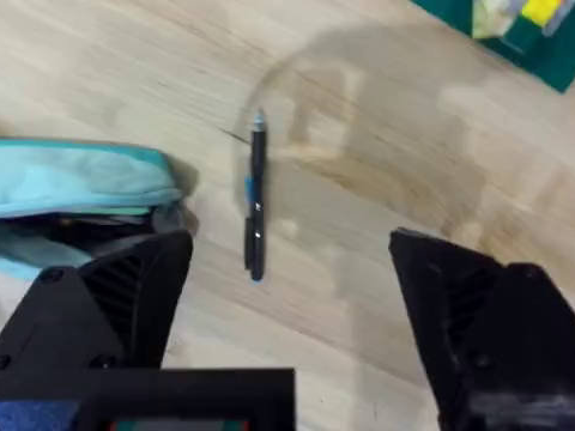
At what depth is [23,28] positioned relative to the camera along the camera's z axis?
0.34m

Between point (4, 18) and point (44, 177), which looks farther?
point (4, 18)

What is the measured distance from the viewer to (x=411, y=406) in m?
0.41

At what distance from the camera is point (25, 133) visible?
0.36 m

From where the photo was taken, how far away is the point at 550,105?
0.33 metres

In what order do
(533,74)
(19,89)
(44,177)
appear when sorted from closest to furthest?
(44,177) → (533,74) → (19,89)

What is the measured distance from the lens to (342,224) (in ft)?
1.19

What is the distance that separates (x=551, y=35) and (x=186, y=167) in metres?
0.29

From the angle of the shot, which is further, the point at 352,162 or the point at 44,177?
the point at 352,162

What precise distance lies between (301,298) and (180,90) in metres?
0.20

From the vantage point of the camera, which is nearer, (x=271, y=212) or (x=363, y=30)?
(x=363, y=30)

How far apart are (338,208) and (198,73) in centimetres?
15.5

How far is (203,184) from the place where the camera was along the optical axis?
364mm

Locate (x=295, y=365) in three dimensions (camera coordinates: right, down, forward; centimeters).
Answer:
(0.7, 13.8, 40.5)

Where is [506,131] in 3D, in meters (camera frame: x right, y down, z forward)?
(0.167, -0.065, 0.334)

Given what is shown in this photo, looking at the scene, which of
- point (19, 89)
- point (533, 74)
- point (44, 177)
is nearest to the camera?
point (44, 177)

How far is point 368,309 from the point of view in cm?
38.4

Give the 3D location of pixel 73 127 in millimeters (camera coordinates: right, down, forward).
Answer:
(-175, -72, 358)

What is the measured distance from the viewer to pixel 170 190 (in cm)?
31.8

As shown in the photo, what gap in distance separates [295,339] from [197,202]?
0.15 meters

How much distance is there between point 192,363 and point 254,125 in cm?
23.0

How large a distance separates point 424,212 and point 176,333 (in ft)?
0.81

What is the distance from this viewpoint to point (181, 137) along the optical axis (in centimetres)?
35.4
